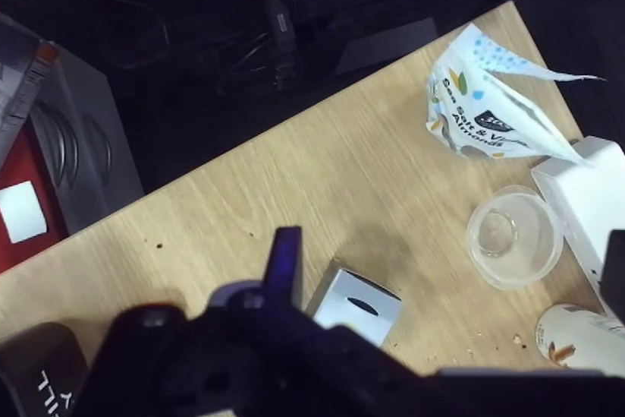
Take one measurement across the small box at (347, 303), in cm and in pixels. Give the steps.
Physical span ≈ 7.5 cm
Edges: (318, 288), (390, 327)
Apparent span = √((390 − 318)² + (327 − 288)²) = 82 px
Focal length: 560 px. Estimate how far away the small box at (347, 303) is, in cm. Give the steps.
Distance from the camera = focal length × physical span / apparent span = 560 × 7.5 / 82 = 51.2 cm
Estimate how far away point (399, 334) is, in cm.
60.0
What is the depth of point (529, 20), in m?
1.485
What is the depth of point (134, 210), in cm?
55.8
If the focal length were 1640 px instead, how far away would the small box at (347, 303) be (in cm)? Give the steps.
Distance from the camera = focal length × physical span / apparent span = 1640 × 7.5 / 82 = 150.0 cm
